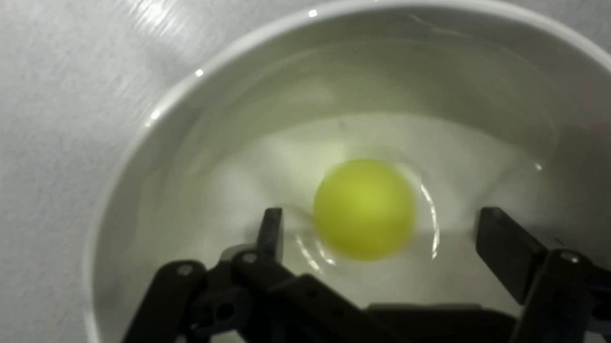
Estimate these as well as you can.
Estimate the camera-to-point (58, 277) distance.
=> From where the picture was taken, point (58, 277) is about 187 mm away.
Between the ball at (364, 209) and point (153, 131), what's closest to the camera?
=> Between the ball at (364, 209) and point (153, 131), the one more in the foreground is point (153, 131).
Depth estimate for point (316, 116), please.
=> Looking through the camera, point (316, 116) is about 146 mm away.
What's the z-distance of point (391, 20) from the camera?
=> Point (391, 20) is at a depth of 90 mm.
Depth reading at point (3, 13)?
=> Relative to the camera, point (3, 13) sits at a depth of 153 mm.
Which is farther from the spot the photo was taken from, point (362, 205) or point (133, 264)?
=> Of point (362, 205) and point (133, 264), the one sitting further away is point (362, 205).
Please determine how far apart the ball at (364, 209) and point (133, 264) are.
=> Straight-line distance, the ball at (364, 209) to point (133, 264): 83 mm.
